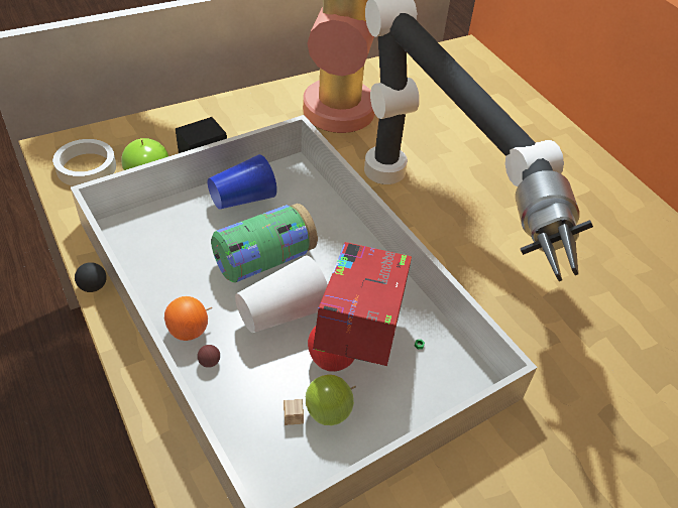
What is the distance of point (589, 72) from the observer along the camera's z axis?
132.4cm

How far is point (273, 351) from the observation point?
0.992 metres

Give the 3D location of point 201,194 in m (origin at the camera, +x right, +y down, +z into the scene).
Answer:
(-0.228, -0.099, 1.198)

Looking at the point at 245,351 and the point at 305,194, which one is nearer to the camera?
the point at 245,351

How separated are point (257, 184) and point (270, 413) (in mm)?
384

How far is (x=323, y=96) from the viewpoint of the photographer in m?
1.324

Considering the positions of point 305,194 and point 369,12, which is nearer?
point 369,12

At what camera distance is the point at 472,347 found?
101.4 cm

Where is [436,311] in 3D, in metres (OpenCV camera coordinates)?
(0.144, 0.086, 1.055)

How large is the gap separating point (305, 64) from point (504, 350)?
91.0cm

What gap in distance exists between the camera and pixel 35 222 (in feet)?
6.482

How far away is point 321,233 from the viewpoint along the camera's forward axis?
1.152m

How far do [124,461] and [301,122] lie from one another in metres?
0.816

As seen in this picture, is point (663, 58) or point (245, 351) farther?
point (663, 58)

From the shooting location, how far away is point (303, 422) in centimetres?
91.5

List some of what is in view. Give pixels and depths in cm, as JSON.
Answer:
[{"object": "ball", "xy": [209, 356], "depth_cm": 94.9}, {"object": "cup", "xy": [243, 183], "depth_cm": 113.4}, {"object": "box", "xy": [362, 303], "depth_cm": 87.8}, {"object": "jar", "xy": [263, 242], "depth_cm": 103.4}]

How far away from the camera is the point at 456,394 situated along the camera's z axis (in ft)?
3.149

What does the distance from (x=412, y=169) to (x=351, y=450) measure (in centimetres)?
56.1
